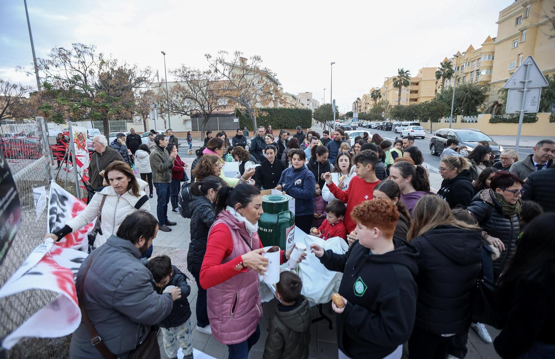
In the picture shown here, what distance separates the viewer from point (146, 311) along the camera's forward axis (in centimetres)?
167

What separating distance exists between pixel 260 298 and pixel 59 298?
1872 millimetres

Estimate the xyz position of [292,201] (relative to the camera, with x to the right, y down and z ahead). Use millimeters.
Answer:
(189, 273, 3281)

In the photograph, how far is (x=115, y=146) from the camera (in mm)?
8125

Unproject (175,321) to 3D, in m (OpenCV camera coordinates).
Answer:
(-0.93, 1.30, 2.45)

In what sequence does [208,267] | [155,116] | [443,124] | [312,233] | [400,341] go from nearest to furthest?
[400,341] < [208,267] < [312,233] < [155,116] < [443,124]

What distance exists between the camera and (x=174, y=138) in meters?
15.0

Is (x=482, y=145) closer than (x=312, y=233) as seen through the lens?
No

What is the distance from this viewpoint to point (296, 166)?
13.5 ft

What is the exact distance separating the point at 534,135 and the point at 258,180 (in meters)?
36.5

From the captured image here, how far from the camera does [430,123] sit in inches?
1663

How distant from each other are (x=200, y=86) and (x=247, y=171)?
80.8 ft

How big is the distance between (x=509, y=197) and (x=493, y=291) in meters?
1.50

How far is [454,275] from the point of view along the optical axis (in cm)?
187

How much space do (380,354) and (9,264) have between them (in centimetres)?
256

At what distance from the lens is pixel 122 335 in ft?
5.63

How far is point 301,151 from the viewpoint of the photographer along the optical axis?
4.15 meters

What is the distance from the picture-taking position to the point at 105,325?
1.66 meters

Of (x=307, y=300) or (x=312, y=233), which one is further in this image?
(x=312, y=233)

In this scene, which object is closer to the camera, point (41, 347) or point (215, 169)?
point (41, 347)

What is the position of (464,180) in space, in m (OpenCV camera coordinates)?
(2.53, 0.02, 3.60)

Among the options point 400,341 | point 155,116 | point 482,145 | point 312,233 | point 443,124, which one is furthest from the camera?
point 443,124

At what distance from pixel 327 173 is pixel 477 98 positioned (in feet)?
137
